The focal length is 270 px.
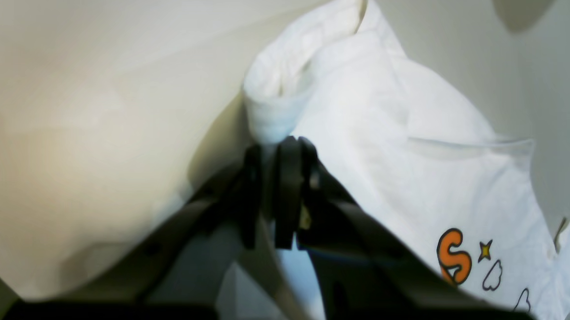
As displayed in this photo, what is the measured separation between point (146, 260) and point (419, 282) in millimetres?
59

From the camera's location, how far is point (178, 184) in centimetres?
16.0

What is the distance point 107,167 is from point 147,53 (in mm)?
70

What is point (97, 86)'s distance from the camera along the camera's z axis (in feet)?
0.477

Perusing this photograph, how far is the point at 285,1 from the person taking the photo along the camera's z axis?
182 mm

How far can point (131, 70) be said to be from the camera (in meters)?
0.151

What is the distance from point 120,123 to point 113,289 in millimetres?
125

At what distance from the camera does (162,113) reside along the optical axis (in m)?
0.157

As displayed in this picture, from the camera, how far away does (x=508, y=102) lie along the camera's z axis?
0.919 feet

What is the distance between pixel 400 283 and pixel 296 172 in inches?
2.00

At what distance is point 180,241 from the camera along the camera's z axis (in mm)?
64

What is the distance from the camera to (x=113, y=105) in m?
0.148

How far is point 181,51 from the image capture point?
0.523 feet

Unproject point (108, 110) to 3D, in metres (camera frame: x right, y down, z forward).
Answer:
(-0.099, -0.028, 0.148)

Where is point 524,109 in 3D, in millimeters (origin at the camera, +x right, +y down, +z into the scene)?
(260, -55, 290)

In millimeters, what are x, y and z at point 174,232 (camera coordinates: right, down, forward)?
(-28, 19, 67)
